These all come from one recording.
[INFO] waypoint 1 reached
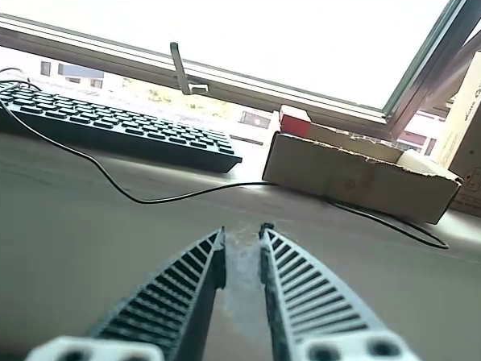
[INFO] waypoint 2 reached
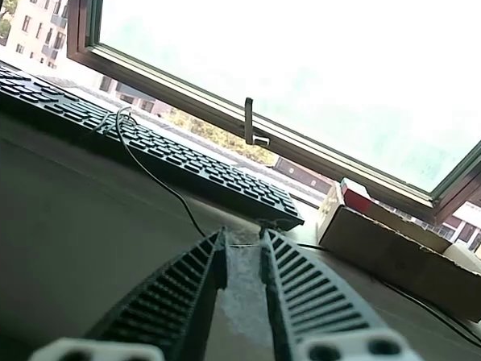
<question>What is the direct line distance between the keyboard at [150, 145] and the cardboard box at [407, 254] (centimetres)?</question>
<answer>about 28.7 cm</answer>
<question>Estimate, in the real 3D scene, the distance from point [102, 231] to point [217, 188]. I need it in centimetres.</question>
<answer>about 14.6 cm</answer>
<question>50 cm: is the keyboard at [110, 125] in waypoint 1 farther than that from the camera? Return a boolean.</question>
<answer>false</answer>
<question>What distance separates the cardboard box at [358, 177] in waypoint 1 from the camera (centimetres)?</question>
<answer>about 34.6 cm</answer>
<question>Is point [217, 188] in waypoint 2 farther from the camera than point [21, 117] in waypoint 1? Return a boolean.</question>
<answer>true</answer>
